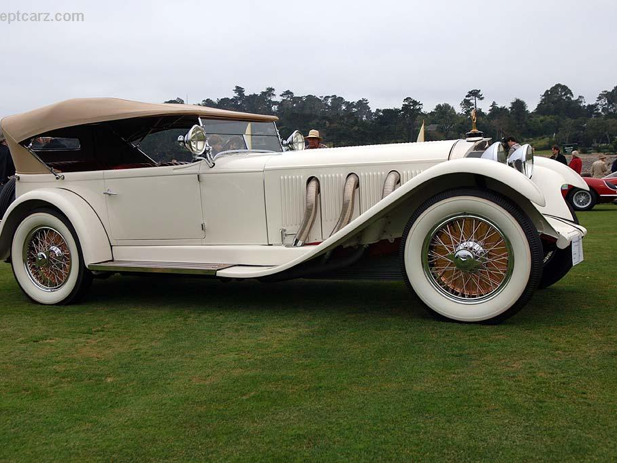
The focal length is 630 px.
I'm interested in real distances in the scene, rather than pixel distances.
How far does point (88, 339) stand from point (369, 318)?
199 centimetres

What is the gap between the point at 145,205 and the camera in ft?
18.2

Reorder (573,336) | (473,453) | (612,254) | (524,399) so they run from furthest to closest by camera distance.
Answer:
(612,254), (573,336), (524,399), (473,453)

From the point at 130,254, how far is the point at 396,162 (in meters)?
2.53

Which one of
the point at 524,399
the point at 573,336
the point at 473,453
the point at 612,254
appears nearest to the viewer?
the point at 473,453

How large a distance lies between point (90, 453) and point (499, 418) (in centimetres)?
172

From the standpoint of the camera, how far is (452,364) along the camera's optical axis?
11.4 ft

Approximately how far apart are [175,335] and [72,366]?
813 mm

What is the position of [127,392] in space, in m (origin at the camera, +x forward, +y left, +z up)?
(3.27, 0.94, -0.83)

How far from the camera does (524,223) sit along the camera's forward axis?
4135mm

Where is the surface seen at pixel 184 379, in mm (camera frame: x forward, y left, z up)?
(3441, 677, -805)

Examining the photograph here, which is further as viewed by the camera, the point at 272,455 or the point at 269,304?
the point at 269,304

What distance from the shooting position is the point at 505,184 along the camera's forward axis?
418 cm

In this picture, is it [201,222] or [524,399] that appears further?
[201,222]

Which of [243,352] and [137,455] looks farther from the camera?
[243,352]

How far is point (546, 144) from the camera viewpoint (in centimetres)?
3816

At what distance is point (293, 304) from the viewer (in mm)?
5312

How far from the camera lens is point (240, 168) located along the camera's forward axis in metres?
5.24

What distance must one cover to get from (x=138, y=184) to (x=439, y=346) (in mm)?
3077

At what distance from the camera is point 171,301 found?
5.67m

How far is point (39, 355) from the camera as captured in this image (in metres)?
3.99

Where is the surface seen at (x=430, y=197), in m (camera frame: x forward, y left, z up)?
(4.57, -0.88, 0.24)

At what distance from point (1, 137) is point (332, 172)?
6477 millimetres
